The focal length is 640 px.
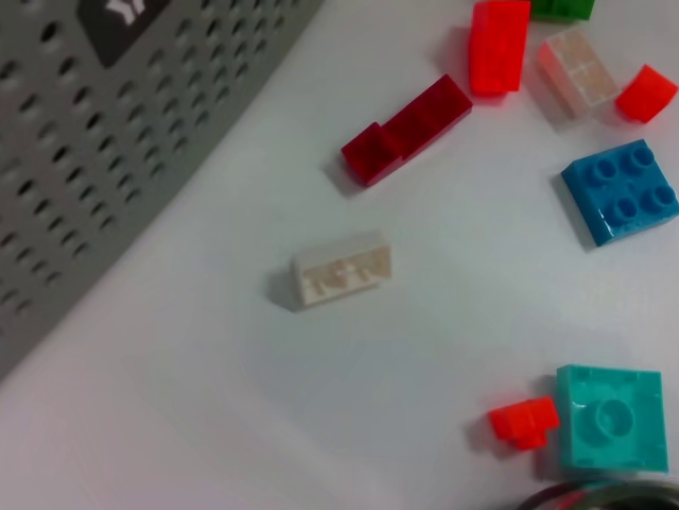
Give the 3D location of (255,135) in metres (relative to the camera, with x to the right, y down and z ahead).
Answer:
(-0.028, -0.045, 0.233)

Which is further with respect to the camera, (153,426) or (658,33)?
(658,33)

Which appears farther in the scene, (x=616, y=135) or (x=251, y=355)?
(x=616, y=135)

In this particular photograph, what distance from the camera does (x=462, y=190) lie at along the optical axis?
9.29 inches

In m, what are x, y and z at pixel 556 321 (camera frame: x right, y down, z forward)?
(0.078, 0.022, 0.226)

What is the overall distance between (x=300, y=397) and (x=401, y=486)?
0.042m

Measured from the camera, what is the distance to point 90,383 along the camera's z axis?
0.203 m

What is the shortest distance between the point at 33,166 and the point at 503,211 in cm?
16.0

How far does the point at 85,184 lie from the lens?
0.155 metres

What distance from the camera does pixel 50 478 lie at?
0.194 metres

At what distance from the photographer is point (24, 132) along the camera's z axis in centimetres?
12.4

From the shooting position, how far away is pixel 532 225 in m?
0.235

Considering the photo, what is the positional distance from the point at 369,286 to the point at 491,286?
43 mm

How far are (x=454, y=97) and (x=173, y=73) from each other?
4.37 inches

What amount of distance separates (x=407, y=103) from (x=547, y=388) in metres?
0.114

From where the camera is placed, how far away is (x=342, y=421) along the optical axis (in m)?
0.208

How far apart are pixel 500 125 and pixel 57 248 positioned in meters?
0.162

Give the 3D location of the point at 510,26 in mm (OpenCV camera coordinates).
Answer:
(64, -84, 234)

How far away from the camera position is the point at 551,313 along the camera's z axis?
226mm

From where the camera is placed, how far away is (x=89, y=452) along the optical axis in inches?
7.77
